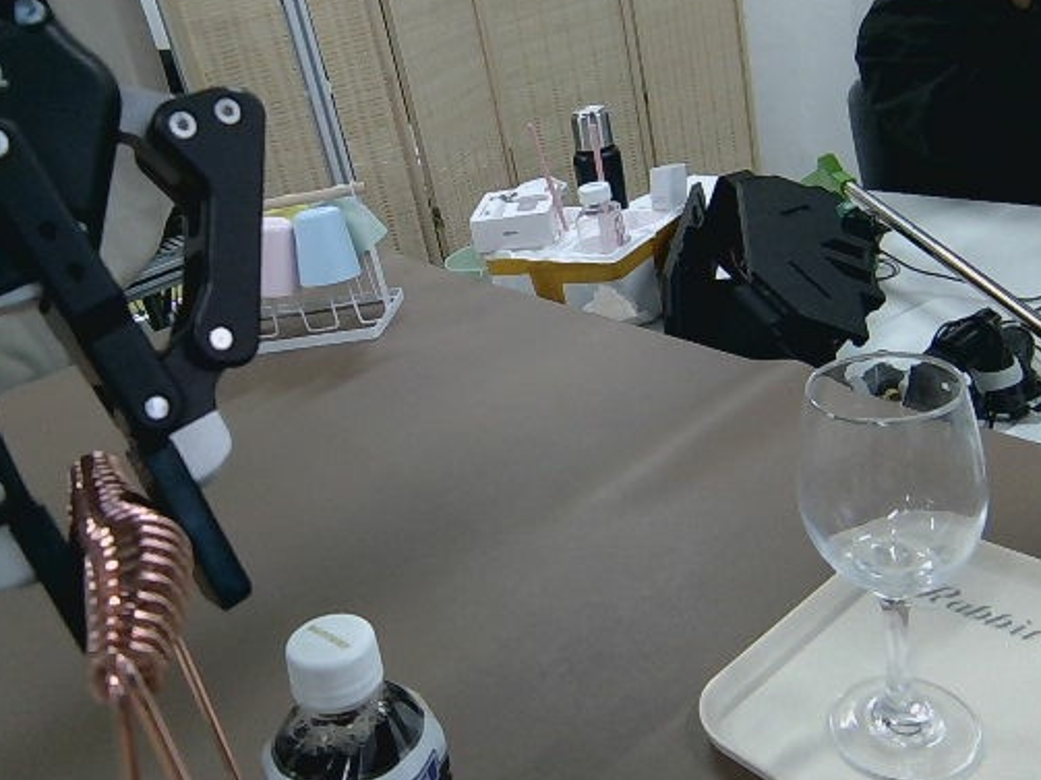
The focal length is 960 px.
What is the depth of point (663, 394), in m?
0.857
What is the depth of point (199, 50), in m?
1.852
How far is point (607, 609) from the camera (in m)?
0.618
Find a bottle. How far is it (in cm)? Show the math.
Position in the image: (357, 764)
Opposite edges: (272, 738), (443, 738)
Size in pixels = 443 − 272 = 171 px
Real size ≈ 5.8 cm
Distance = focal length × real size ÷ size in pixels = 960 × 5.8 ÷ 171 = 32.6 cm
